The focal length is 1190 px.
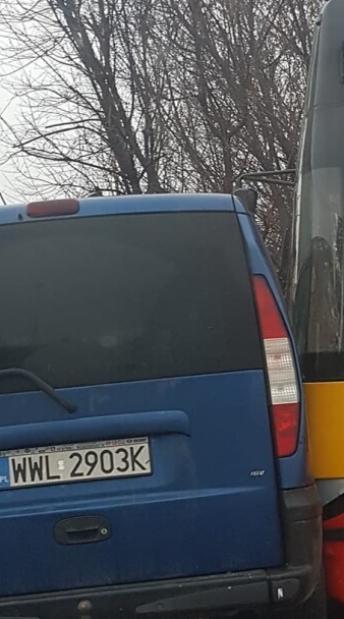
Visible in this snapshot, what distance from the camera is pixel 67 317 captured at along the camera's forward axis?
4.34m

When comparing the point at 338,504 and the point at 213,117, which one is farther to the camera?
the point at 213,117

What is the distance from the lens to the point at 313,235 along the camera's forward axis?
5.16 meters

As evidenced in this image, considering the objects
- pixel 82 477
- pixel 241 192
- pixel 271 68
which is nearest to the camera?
pixel 82 477

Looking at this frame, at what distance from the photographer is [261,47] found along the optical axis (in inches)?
533

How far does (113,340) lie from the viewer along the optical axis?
14.2 ft

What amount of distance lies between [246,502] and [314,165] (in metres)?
1.60

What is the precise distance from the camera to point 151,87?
1464 centimetres

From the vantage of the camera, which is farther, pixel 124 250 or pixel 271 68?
pixel 271 68

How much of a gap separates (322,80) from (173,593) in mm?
2280

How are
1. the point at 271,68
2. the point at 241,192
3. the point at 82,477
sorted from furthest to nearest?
the point at 271,68, the point at 241,192, the point at 82,477

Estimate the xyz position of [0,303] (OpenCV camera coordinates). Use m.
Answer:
(-0.62, -0.02, 4.35)

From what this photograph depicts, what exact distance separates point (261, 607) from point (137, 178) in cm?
1138

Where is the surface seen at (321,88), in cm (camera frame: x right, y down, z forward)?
(64, -94, 513)

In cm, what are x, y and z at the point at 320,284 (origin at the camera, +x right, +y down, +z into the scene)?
(64, -11, 514)

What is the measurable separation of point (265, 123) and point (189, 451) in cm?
956

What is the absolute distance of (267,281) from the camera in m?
4.42

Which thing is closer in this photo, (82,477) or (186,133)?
(82,477)

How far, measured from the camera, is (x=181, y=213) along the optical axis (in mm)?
4463

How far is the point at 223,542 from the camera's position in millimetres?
4255

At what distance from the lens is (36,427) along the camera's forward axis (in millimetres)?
4266

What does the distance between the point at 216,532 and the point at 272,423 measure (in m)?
0.45

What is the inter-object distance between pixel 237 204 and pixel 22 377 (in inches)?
41.8
